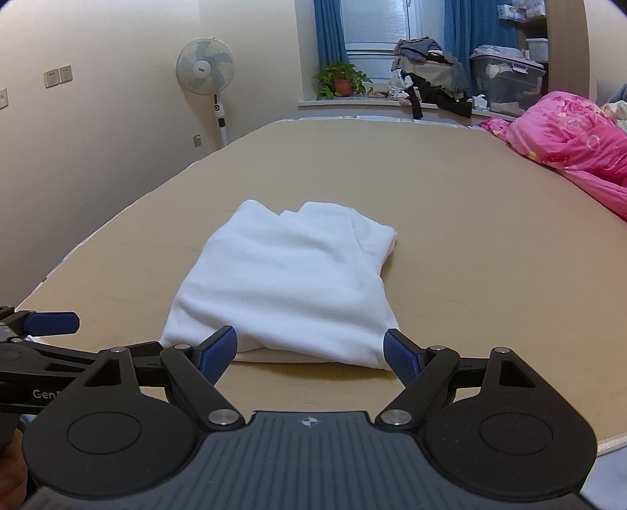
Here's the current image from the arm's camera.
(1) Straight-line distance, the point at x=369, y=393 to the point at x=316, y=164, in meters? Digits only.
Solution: 0.679
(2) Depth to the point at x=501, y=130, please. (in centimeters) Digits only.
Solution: 115.9
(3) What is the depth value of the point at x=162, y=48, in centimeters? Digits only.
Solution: 140.8
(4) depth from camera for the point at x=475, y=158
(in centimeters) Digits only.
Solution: 84.8
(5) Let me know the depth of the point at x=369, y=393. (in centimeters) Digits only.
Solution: 25.3
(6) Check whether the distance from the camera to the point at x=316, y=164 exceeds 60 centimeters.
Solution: Yes
